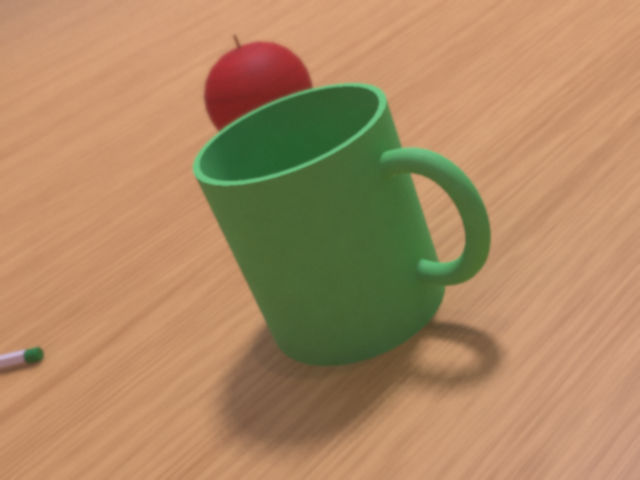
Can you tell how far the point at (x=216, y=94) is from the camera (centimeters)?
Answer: 52.7cm
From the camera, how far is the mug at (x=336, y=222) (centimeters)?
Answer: 28.9cm
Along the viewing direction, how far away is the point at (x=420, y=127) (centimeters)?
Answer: 50.1cm
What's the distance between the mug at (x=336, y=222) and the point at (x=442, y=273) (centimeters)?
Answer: 5.3cm
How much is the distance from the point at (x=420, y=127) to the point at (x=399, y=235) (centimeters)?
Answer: 21.1cm
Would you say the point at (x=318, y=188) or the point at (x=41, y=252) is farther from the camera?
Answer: The point at (x=41, y=252)
